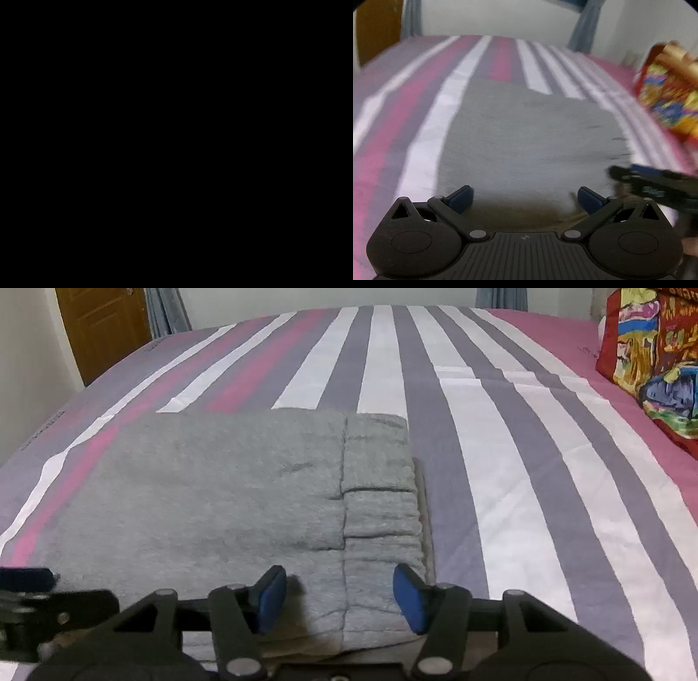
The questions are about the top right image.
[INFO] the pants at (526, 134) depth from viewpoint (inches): 9.9
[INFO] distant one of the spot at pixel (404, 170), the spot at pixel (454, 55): spot at pixel (454, 55)
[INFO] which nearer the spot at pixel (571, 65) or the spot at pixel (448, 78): spot at pixel (448, 78)
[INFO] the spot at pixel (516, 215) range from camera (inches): 6.5
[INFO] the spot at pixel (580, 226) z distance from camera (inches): 2.6
